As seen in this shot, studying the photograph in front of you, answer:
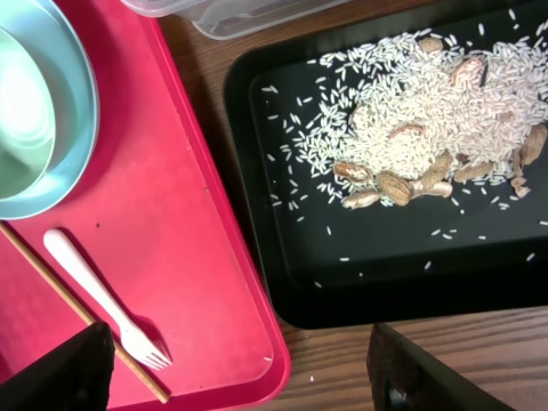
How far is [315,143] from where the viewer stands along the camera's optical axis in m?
0.259

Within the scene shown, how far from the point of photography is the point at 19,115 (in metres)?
0.267

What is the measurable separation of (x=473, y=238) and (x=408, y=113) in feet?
0.329

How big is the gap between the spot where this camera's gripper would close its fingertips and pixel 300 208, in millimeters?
185

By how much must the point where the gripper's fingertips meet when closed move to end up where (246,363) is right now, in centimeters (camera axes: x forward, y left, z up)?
(22.4, 1.6, -10.2)

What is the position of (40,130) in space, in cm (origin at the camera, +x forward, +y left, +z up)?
(26.9, 18.0, 5.8)

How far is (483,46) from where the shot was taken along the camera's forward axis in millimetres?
235

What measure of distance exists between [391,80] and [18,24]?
0.256 m

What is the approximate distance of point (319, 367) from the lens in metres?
0.314

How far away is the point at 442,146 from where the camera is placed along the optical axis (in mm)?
249

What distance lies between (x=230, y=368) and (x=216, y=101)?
0.225 metres

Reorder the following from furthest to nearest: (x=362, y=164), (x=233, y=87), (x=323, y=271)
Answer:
(x=323, y=271) > (x=362, y=164) > (x=233, y=87)

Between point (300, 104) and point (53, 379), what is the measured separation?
222mm

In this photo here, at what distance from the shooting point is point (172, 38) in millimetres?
248

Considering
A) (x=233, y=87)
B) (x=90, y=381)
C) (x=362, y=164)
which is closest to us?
(x=90, y=381)

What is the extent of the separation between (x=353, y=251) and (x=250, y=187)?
9.4 cm

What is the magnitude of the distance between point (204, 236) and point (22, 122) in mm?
167

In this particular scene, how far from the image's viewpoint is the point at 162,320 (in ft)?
1.027

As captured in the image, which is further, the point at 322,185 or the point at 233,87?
the point at 322,185

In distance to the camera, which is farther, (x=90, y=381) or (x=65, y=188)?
(x=65, y=188)

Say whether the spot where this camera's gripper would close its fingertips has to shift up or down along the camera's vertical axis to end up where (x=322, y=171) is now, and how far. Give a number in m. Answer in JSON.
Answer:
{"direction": "up", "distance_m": 0.058}

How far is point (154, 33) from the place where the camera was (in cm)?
23.6

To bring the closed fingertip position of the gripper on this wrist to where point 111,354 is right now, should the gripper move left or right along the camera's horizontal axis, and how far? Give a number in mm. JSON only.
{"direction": "left", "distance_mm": 33}

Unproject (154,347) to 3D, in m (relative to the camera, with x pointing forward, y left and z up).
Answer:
(0.316, 0.105, -0.125)

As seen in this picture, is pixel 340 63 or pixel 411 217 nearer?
pixel 340 63

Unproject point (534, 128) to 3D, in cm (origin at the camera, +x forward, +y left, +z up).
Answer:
(24.2, -16.0, 4.7)

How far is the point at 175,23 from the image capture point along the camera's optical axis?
0.245 metres
